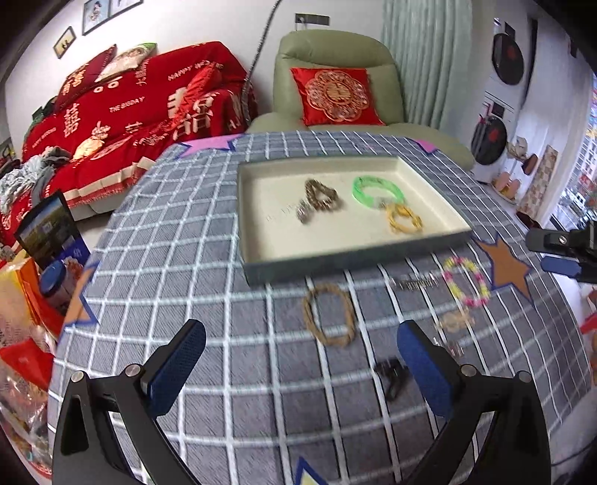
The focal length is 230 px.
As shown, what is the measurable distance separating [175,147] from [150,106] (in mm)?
1123

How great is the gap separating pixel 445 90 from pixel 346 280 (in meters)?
1.285

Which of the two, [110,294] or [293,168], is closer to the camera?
[110,294]

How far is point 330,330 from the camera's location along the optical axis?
7.39 inches

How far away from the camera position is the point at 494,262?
0.805 feet

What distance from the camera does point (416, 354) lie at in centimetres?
8.4

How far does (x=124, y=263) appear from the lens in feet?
0.745

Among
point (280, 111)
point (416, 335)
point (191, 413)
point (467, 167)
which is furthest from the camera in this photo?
point (280, 111)

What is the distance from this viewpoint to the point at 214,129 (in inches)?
30.96

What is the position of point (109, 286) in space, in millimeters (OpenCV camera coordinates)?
(-228, 37, 202)

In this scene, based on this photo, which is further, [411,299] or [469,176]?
[469,176]

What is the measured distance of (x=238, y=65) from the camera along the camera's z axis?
1127 mm

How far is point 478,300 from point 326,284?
7.15 inches

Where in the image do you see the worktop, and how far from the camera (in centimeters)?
(261,392), 15.0 centimeters

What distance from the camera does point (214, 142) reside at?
19.39 inches

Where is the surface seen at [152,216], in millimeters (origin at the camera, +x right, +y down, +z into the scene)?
(-222, -58, 289)

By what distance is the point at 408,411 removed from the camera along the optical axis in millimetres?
136

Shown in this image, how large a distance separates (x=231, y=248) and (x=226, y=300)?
0.067 meters
